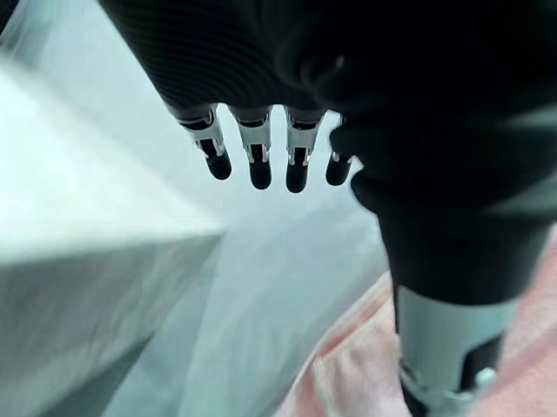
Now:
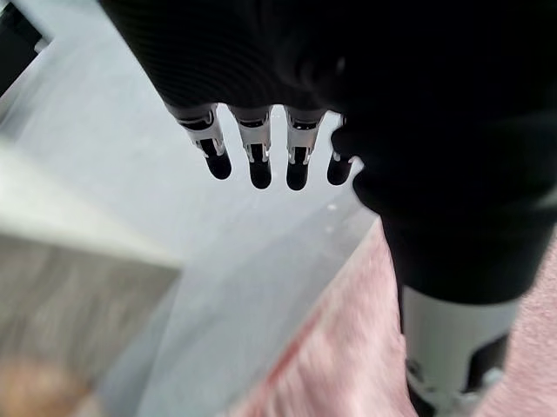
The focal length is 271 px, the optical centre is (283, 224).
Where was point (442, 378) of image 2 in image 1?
on the gripper
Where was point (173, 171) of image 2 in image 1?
hidden
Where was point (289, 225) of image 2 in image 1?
[319, 205]
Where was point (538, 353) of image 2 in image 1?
[531, 338]
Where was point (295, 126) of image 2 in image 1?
on the gripper
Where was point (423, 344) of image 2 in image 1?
on the gripper
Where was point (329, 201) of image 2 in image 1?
hidden
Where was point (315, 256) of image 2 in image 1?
[343, 237]
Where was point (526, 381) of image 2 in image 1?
[515, 358]
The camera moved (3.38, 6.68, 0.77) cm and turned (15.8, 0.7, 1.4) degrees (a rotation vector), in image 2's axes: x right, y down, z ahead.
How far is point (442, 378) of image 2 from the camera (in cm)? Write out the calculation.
Same point in image 1: it moves with the camera, so can't triangulate
Depth by eye ≈ 6.9 cm
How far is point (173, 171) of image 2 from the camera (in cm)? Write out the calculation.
Same point in image 1: hidden, so can't triangulate
Depth by eye ≈ 36.2 cm
